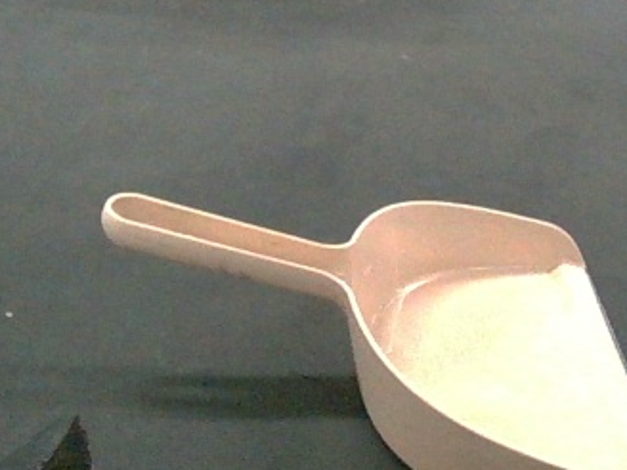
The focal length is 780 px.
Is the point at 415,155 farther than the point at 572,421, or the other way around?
the point at 415,155

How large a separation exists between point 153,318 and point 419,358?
16.1cm

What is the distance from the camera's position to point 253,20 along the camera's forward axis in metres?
1.160

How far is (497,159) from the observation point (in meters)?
0.700

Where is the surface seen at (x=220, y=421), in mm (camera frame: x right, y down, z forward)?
(-46, 94, 389)

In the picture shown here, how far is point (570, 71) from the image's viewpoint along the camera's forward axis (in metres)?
0.942

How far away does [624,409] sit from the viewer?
38.7 centimetres

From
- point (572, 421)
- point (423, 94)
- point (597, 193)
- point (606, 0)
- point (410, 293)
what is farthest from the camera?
point (606, 0)

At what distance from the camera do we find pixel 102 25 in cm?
112.1

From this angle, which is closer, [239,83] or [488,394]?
[488,394]

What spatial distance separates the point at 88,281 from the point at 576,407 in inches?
12.09

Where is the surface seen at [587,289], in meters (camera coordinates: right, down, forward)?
(0.178, 0.035, 0.488)

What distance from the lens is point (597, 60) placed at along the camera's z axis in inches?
38.79

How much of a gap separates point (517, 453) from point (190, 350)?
0.201 meters

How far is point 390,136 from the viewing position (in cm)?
74.4

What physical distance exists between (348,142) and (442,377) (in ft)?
1.179

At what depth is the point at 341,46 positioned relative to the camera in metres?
1.031

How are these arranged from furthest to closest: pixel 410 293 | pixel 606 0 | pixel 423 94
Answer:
pixel 606 0
pixel 423 94
pixel 410 293

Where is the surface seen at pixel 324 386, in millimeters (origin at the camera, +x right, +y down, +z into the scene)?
(6, 81, 410)

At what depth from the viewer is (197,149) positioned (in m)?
0.705

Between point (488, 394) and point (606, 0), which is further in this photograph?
point (606, 0)

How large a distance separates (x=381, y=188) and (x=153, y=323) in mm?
251

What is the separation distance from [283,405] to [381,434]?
58 millimetres
